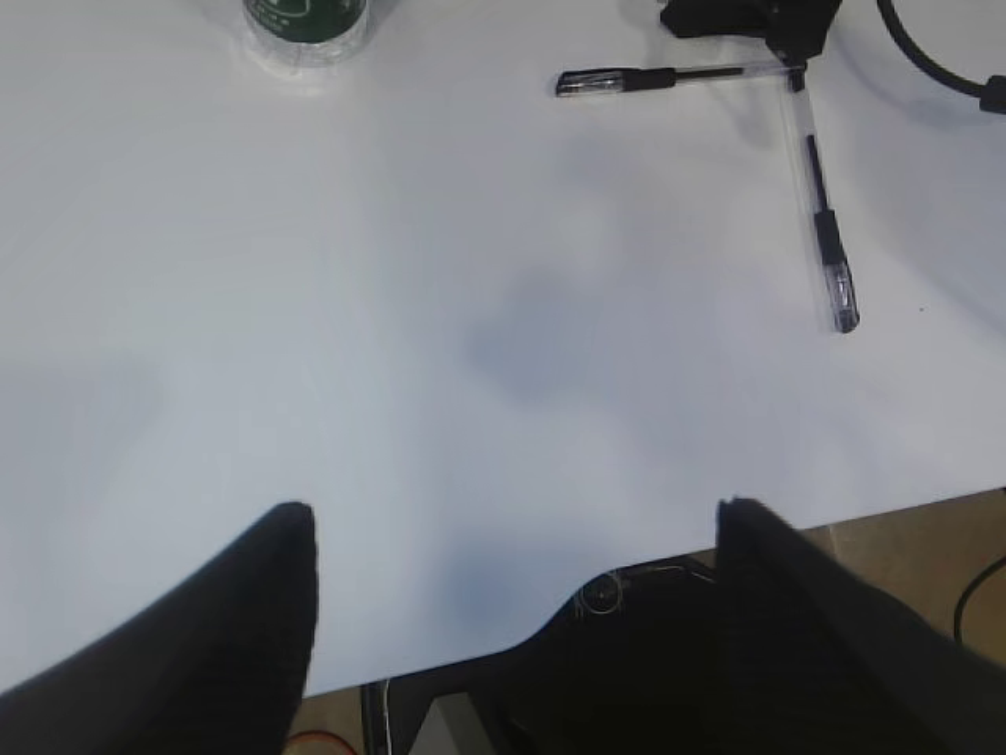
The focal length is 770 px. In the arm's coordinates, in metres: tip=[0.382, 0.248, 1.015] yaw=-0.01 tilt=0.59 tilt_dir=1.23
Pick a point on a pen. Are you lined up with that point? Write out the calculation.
Pen: pixel (826, 224)
Where the gripper would land: (395, 513)
Gap right in the image ≈ 0.229 m
Gap up in the image ≈ 0.157 m
Image right, in the arm's axes = (cos(yaw), sin(yaw)) = (cos(-0.01), sin(-0.01)) = (1.000, -0.010)
Image up, in the arm's axes = (-sin(yaw), cos(yaw)) = (0.010, 1.000)
Move = gap right × image right + gap up × image up = 0.229 × (1.000, -0.010) + 0.157 × (0.010, 1.000) = (0.231, 0.155) m
New position = tip + move = (0.382, 0.248) + (0.231, 0.155) = (0.613, 0.403) m
Distance to move = √(0.231² + 0.155²) = 0.278 m
Lined up (within 0.02 m)? 0.278 ≥ 0.02, so no
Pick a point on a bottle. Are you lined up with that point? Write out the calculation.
Bottle: pixel (302, 32)
Where the gripper would land: (395, 513)
Gap right in the image ≈ -0.051 m
Gap up in the image ≈ 0.214 m
Image right, in the arm's axes = (cos(yaw), sin(yaw)) = (cos(-0.01), sin(-0.01)) = (1.000, -0.010)
Image up, in the arm's axes = (-sin(yaw), cos(yaw)) = (0.010, 1.000)
Move = gap right × image right + gap up × image up = -0.051 × (1.000, -0.010) + 0.214 × (0.010, 1.000) = (-0.049, 0.215) m
New position = tip + move = (0.382, 0.248) + (-0.049, 0.215) = (0.333, 0.463) m
Distance to move = √((-0.049)² + 0.215²) = 0.221 m
Lined up (within 0.02 m)? 0.221 ≥ 0.02, so no
